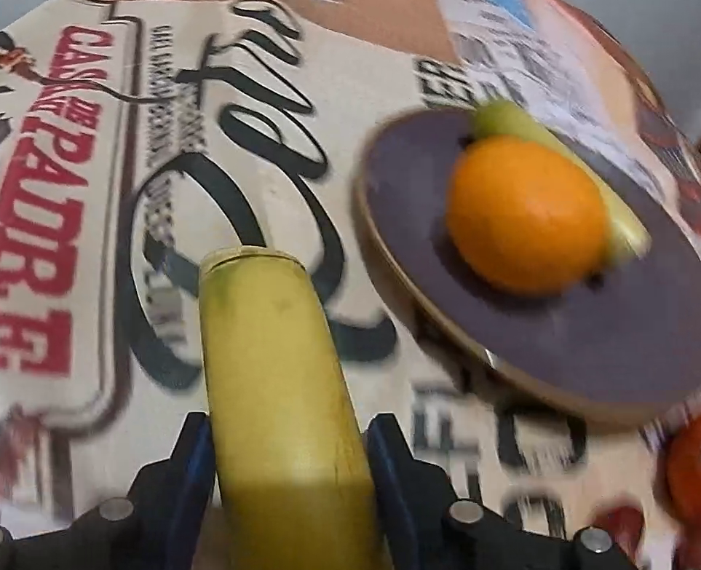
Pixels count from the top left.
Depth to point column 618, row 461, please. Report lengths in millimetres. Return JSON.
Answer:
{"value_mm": 139}
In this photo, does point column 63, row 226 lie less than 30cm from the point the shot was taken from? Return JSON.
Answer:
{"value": true}
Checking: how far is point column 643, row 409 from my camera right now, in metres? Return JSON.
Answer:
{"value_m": 0.129}
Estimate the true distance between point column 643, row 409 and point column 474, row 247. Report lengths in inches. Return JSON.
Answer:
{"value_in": 3.3}
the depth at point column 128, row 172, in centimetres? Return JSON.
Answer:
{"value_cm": 17.5}
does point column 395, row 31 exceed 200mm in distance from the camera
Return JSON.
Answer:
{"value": true}
